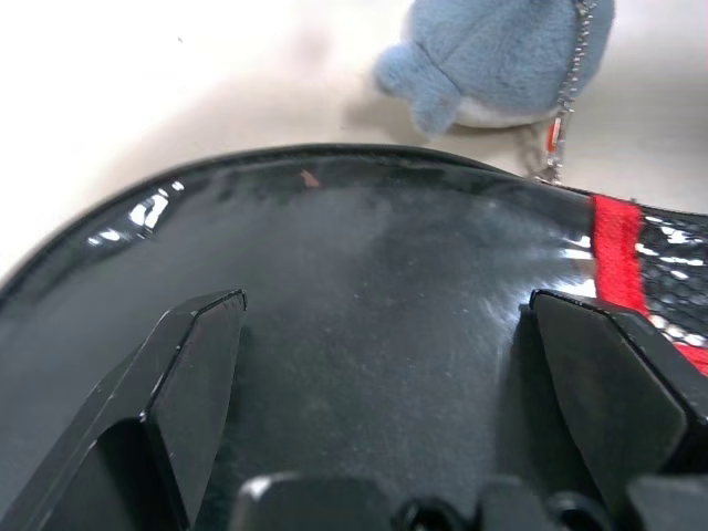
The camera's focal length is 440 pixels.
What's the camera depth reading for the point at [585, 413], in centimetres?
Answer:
The camera is 7.9 cm from the point at [585, 413].
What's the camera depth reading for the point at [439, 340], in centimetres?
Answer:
The camera is 10.4 cm from the point at [439, 340].
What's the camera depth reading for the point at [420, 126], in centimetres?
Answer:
The camera is 15.2 cm from the point at [420, 126].
